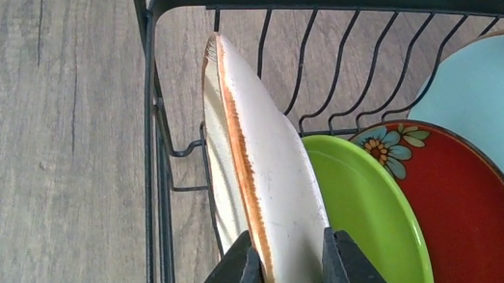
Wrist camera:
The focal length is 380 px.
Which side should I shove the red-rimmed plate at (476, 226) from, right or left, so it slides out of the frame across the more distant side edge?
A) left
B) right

B)

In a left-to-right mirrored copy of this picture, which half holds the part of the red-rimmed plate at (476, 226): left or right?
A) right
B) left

B)

